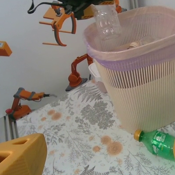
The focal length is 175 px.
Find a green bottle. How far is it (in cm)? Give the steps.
Location: (157, 142)
Opposite edges: (152, 153), (160, 131)
Apparent span = sqrt((160 - 152)**2 + (153 - 131)**2) = 23 px
True span ~ 6.0 cm
Distance = focal length * true span / apparent span = 175 * 6.0 / 23 = 45.7 cm
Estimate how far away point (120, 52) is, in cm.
33.9
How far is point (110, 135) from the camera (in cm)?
55.1
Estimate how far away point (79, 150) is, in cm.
53.2
